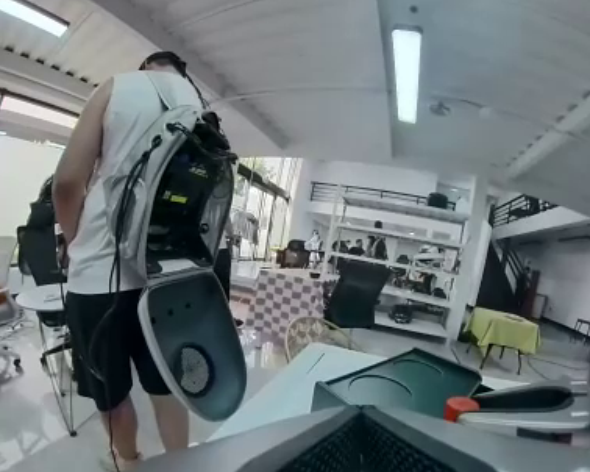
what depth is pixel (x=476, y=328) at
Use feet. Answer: About 7.4 feet.
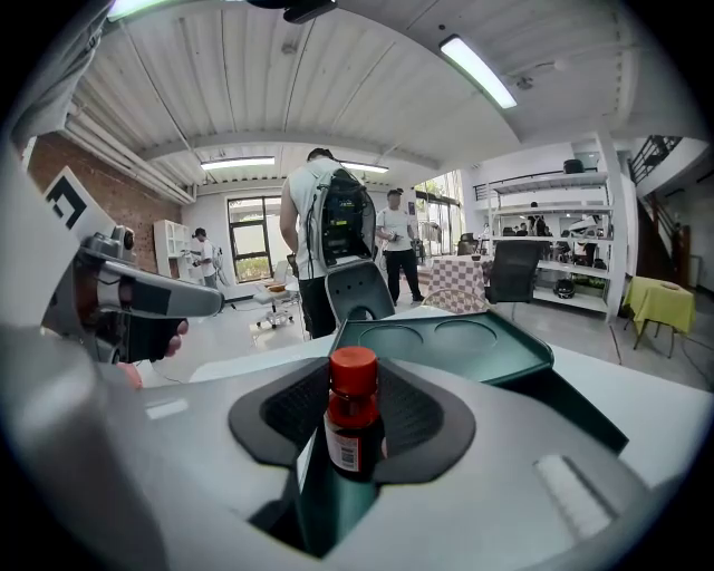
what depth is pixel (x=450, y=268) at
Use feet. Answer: About 5.9 feet.
